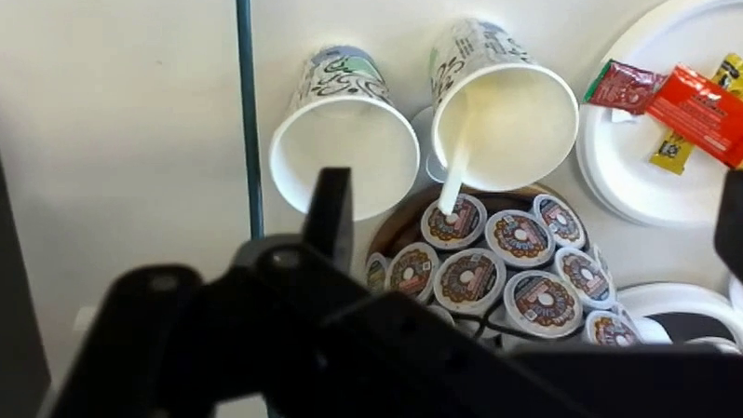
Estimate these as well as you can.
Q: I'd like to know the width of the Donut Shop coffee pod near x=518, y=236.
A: 4.8 cm
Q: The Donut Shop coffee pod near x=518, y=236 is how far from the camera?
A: 47.8 cm
